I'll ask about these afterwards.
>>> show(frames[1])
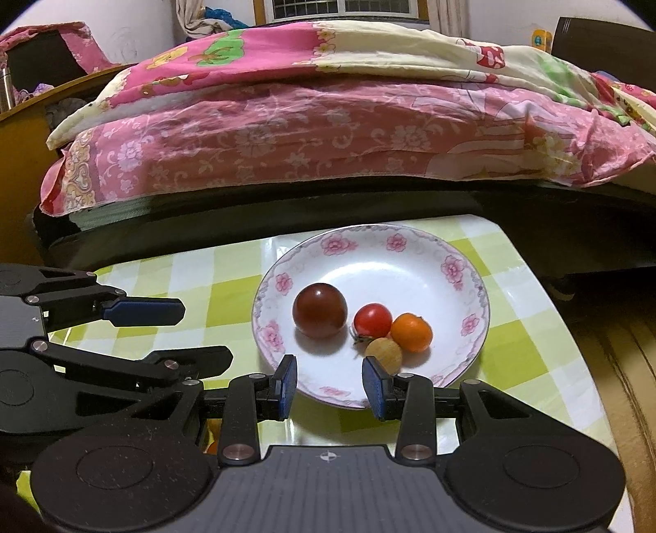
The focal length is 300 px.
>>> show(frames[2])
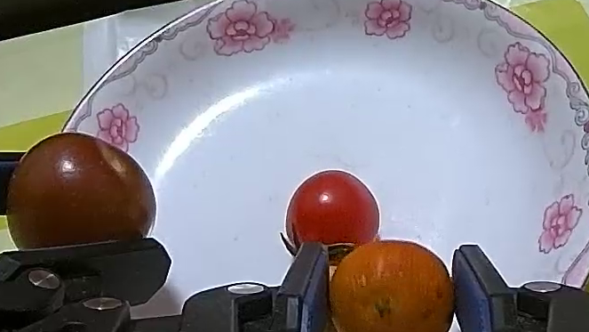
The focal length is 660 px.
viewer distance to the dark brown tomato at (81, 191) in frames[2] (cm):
15.3
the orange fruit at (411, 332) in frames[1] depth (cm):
20.1
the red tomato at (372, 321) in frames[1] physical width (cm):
2.8
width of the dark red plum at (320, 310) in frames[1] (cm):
4.1
